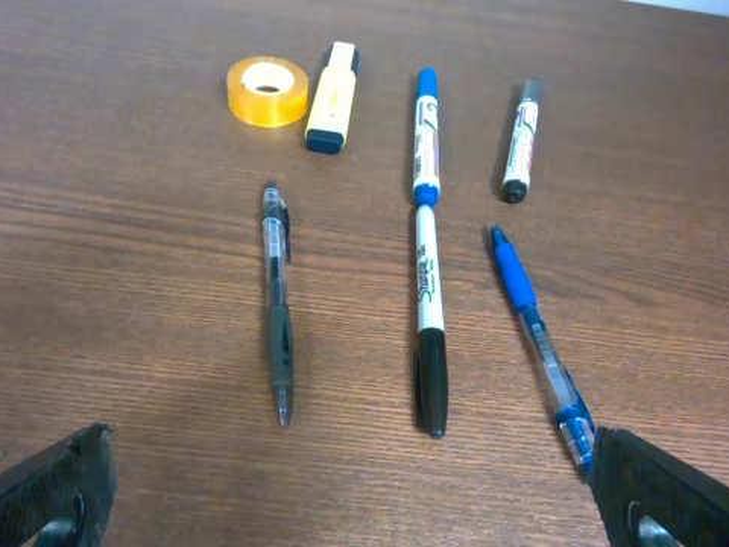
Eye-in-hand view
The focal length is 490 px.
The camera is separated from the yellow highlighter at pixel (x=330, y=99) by 13.0 inches.
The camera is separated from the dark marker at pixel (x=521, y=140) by 13.0 inches.
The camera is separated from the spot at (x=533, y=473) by 8.3 inches.
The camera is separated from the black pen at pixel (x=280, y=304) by 9.4 inches.
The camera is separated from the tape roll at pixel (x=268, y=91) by 12.9 inches.
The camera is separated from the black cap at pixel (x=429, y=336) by 9.1 inches.
